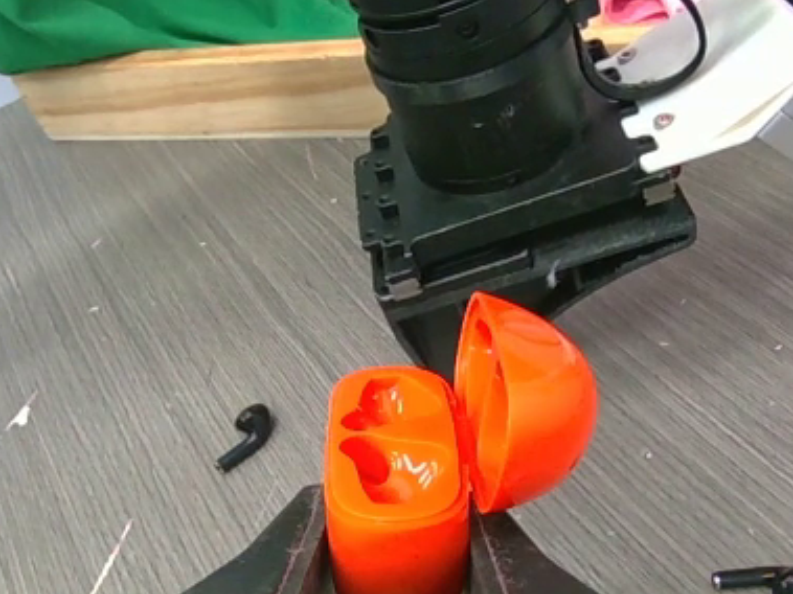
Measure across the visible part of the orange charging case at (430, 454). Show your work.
Physical span ≈ 4.7 cm
Endpoints: (332, 570), (545, 320)
Span in pixels = √((545 − 332)² + (570 − 320)²) = 328 px
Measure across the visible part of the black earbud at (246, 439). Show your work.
Physical span ≈ 2.8 cm
Endpoints: (233, 467), (264, 405)
Span in pixels = √((264 − 233)² + (467 − 405)²) = 69 px
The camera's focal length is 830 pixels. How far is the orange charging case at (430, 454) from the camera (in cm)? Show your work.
Distance = focal length × physical span ÷ span in pixels = 830 × 4.7 ÷ 328 = 11.9 cm
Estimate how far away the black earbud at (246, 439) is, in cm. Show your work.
Distance = focal length × physical span ÷ span in pixels = 830 × 2.8 ÷ 69 = 33.7 cm
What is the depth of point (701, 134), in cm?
23.3
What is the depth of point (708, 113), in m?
0.23
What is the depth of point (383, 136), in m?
0.28
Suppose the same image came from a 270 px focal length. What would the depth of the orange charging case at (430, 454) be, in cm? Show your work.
Distance = focal length × physical span ÷ span in pixels = 270 × 4.7 ÷ 328 = 3.9 cm
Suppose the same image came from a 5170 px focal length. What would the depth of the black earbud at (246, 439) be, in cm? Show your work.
Distance = focal length × physical span ÷ span in pixels = 5170 × 2.8 ÷ 69 = 209.8 cm
